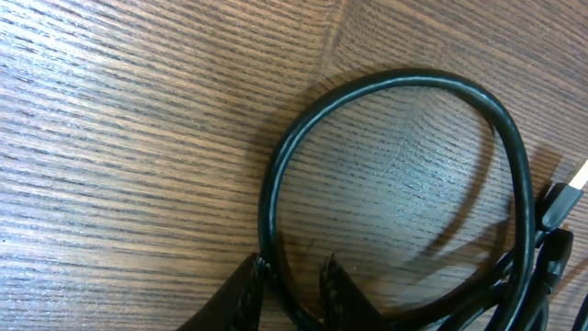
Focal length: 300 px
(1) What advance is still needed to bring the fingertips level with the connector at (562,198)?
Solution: Roughly 3.2 cm
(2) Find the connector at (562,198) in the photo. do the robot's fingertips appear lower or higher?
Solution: Lower
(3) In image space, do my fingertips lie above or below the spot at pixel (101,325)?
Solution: Above
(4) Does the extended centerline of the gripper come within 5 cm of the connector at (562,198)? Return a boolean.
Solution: False
